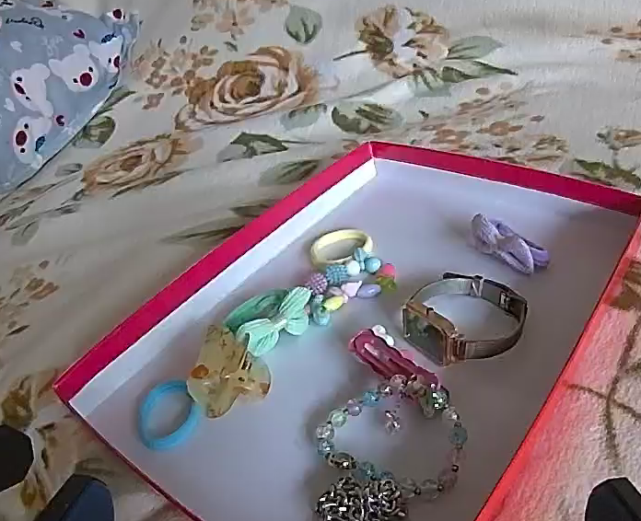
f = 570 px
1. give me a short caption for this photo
box of little accessories on floral fabric
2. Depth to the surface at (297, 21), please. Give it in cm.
61.3
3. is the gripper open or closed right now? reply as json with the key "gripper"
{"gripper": "open"}
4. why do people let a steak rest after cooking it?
resting helps the meat hold on to its juices when you cut it.
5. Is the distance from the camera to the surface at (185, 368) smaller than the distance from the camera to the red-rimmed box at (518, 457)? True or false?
False
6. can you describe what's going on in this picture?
a shallow box with a white inside and a pinkish-red rim sits on floral fabric. it holds a watch, a beaded bracelet, hair clips, hair ties and a few other small accessories. dark gripper tips show at the bottom corners, and there's a blue fabric item with cartoon animals at the top left.
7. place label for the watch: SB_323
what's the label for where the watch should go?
SB_323
